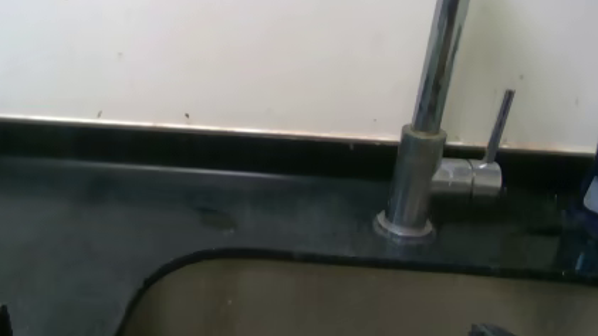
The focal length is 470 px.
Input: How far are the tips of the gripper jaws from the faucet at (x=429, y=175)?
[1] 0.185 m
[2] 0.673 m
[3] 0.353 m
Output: [3]
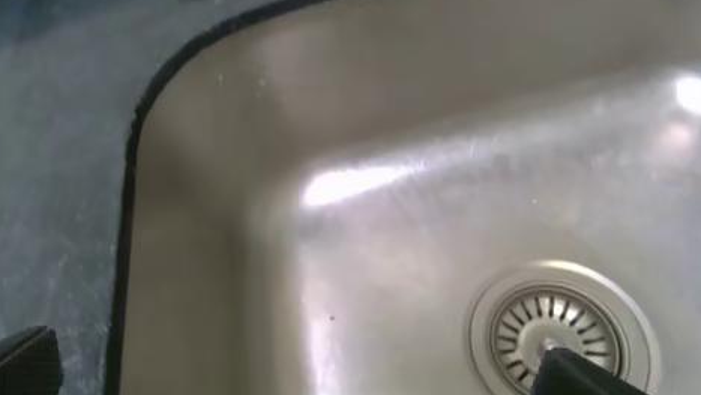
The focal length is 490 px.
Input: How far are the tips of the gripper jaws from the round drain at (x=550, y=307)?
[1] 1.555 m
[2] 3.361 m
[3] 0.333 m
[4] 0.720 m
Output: [3]
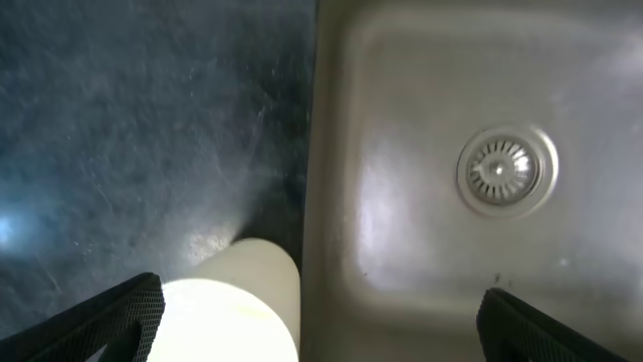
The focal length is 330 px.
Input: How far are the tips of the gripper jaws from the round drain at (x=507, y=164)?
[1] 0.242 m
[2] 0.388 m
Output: [2]
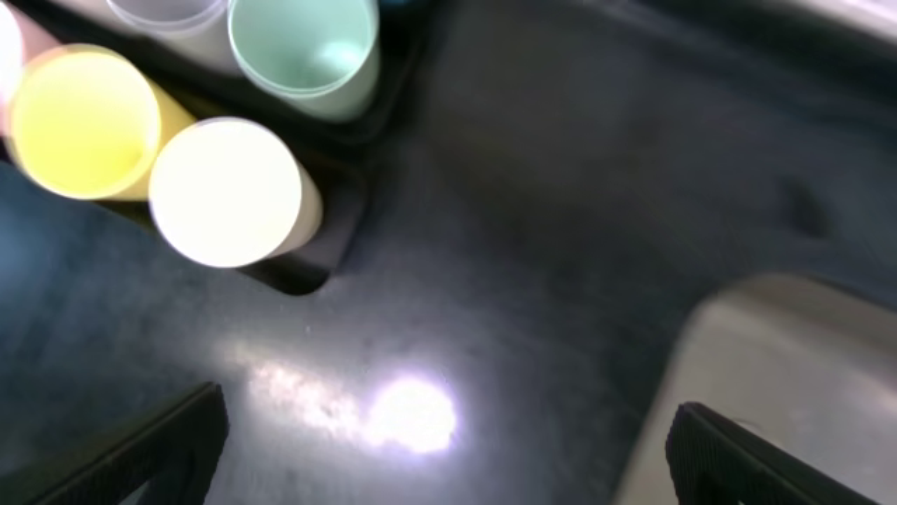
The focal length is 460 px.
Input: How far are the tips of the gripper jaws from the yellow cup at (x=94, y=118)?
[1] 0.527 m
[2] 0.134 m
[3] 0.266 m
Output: [3]
